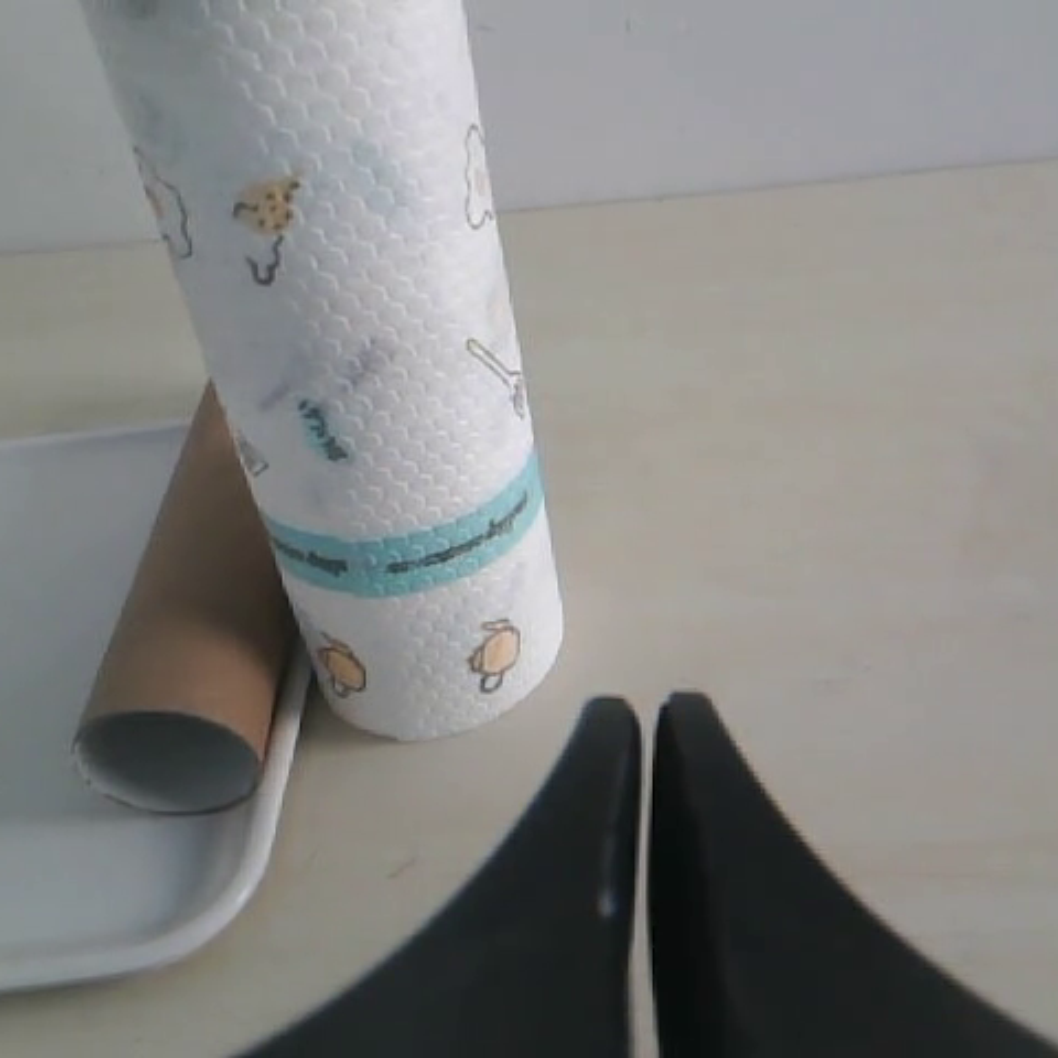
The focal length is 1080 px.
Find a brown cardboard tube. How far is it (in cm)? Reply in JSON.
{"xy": [170, 737], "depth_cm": 33.7}
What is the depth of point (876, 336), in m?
0.508
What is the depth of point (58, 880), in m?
0.313
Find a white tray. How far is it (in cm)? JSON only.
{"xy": [78, 887], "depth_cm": 31.0}
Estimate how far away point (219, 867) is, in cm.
31.1
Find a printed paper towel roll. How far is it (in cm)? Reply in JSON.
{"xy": [309, 131], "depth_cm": 23.1}
